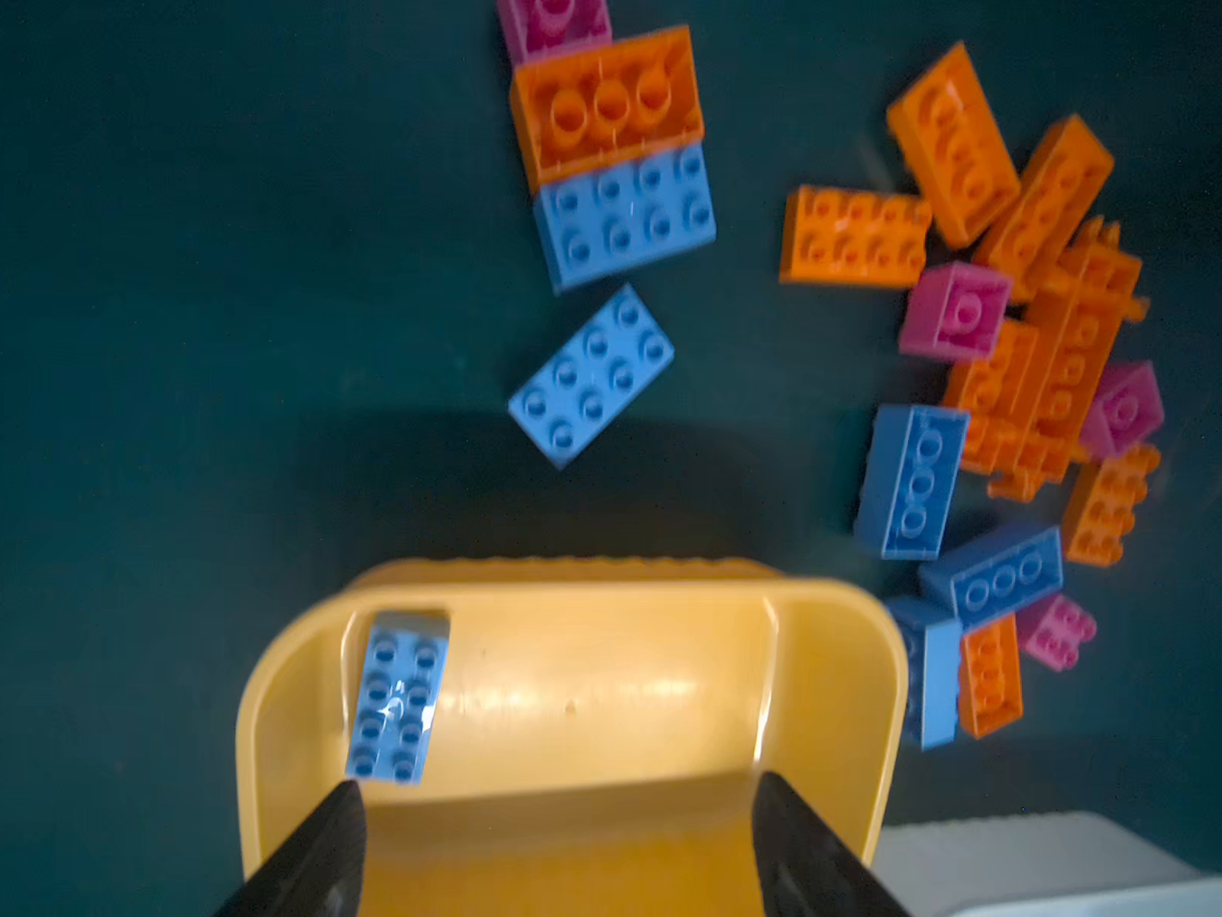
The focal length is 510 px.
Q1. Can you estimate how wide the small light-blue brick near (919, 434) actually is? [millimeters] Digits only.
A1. 41

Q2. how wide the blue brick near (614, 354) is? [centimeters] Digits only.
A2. 3

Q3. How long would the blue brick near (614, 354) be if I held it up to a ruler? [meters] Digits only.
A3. 0.06

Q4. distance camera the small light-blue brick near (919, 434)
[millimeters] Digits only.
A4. 232

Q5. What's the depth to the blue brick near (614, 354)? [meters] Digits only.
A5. 0.20

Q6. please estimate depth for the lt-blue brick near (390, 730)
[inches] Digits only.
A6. 8

